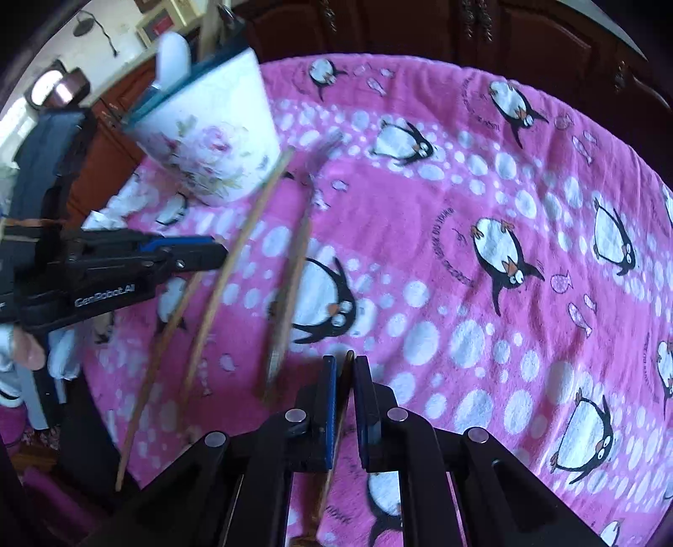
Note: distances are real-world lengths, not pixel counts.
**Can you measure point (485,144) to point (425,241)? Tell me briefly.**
Straight line: 10.9 cm.

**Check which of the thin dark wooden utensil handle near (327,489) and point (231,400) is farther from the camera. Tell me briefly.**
Point (231,400).

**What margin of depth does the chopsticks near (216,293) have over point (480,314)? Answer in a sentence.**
The chopsticks near (216,293) sit 3.8 cm further back.

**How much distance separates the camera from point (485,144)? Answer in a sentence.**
It's 15.3 cm away.

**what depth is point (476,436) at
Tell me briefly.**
6.5 cm from the camera.

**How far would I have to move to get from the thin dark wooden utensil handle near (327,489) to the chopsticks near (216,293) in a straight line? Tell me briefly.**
About 13.6 cm apart.

